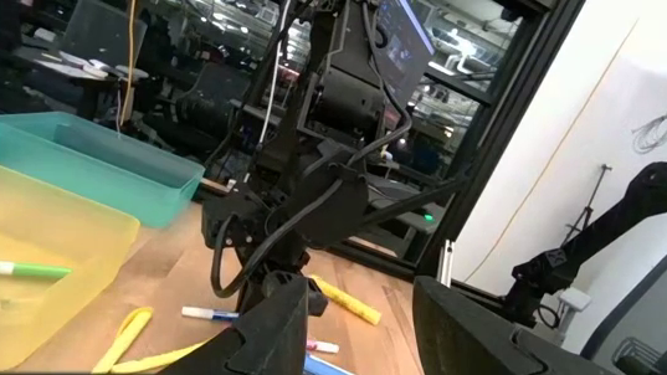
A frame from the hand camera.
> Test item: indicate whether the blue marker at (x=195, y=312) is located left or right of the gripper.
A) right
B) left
B)
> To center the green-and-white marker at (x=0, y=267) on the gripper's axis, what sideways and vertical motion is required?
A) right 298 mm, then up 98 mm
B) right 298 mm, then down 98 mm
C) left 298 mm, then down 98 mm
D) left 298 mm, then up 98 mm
C)
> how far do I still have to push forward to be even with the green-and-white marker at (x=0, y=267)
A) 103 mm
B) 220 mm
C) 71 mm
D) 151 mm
B)
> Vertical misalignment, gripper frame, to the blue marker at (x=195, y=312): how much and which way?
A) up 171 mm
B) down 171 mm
B)
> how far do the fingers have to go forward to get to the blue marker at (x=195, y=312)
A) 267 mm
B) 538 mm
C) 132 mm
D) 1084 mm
A)
